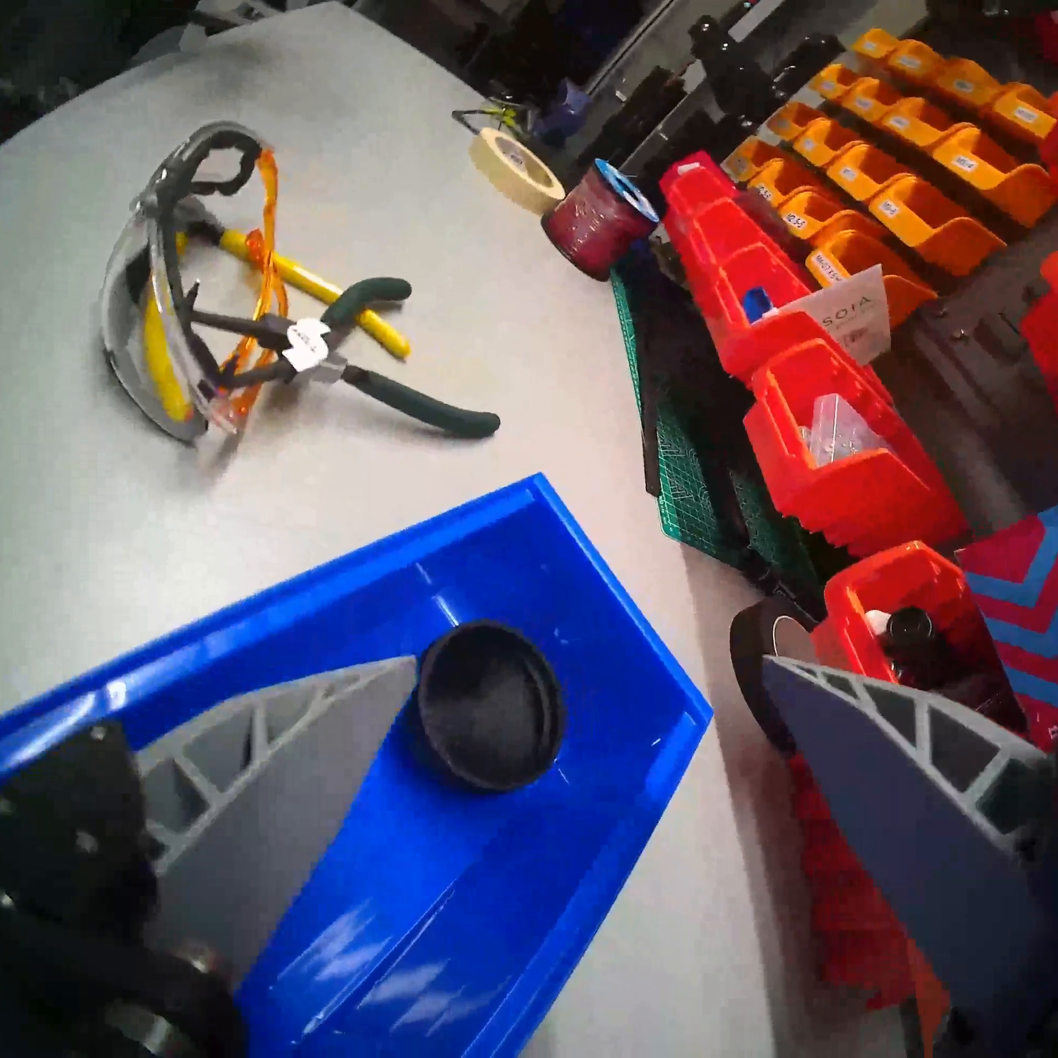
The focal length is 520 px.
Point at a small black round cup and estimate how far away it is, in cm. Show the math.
Location: (489, 713)
Edge pixels: (458, 626), (522, 786)
Span in pixels = sqrt((522 - 458)^2 + (786 - 626)^2) = 172 px
True span ≈ 5.6 cm
Depth = focal length * true span / span in pixels = 520 * 5.6 / 172 = 16.9 cm
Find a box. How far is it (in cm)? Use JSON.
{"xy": [362, 583], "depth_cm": 12.2}
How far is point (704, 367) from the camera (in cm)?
62.5
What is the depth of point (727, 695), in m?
0.321
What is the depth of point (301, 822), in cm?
7.0
